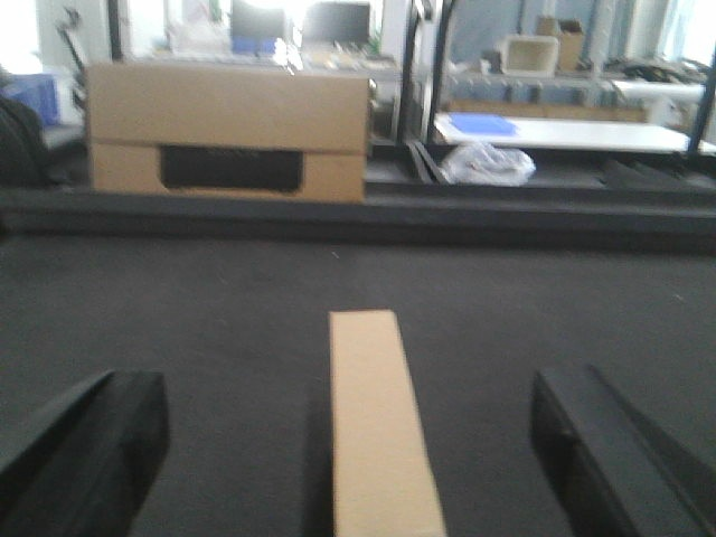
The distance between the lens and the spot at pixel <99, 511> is 8.5 cm.
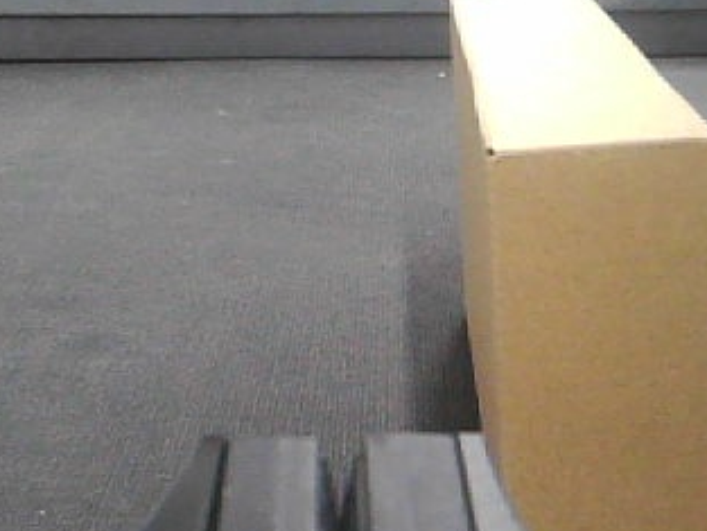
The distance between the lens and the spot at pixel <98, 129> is 77.4 cm.
